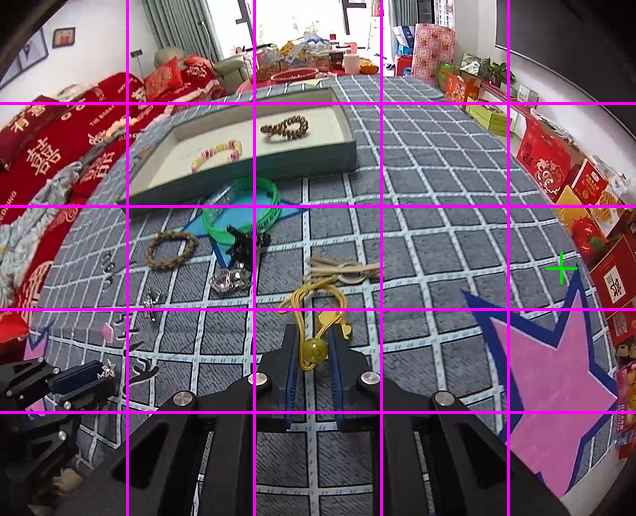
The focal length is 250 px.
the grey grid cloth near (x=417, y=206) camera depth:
192 mm
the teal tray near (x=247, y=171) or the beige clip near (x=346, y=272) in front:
The beige clip
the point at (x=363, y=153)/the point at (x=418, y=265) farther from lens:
The point at (x=363, y=153)
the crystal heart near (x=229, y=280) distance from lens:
172 mm
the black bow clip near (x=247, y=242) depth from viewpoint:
170 mm
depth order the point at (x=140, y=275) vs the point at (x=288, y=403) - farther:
The point at (x=140, y=275)
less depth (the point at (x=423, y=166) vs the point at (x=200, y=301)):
The point at (x=200, y=301)
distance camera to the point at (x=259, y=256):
186 mm
